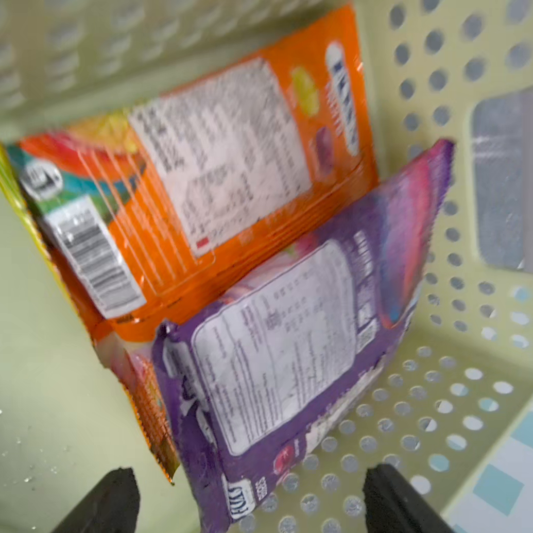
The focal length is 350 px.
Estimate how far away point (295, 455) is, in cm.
16.3
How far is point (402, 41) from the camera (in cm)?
15.7
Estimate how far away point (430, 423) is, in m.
0.193
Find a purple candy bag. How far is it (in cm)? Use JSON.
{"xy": [267, 365], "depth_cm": 11.3}
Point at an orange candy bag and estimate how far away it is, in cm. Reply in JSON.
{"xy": [174, 189], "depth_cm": 11.1}
